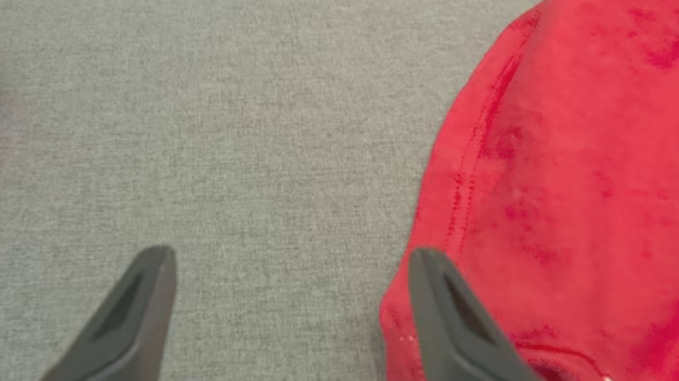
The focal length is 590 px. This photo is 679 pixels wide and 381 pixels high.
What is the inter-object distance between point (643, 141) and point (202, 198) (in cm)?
15.5

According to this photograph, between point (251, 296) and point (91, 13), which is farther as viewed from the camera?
point (91, 13)

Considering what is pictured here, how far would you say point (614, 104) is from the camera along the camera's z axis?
225 millimetres

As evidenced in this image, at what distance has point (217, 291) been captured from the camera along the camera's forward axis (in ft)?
0.568

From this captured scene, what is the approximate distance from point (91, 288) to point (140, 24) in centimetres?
14.9

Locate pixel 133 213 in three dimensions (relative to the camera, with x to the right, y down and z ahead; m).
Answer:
(-0.069, 0.008, 0.191)

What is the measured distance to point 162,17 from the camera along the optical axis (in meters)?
0.278

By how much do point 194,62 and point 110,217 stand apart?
9.2 cm

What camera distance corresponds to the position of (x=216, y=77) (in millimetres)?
246

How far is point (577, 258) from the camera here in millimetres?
169

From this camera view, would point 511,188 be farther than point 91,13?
No

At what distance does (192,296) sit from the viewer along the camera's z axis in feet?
0.561

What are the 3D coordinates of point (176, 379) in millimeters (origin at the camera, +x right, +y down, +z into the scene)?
(-44, 52, 154)

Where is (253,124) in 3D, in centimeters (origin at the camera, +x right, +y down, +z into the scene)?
(-3.3, -2.6, 22.7)

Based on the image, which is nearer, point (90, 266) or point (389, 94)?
point (90, 266)

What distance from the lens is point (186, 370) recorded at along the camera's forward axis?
15.6cm

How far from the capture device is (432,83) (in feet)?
0.830

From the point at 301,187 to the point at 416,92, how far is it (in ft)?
0.237

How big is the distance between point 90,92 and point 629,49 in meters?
0.216

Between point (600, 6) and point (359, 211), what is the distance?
0.453 ft

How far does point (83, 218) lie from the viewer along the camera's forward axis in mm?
188
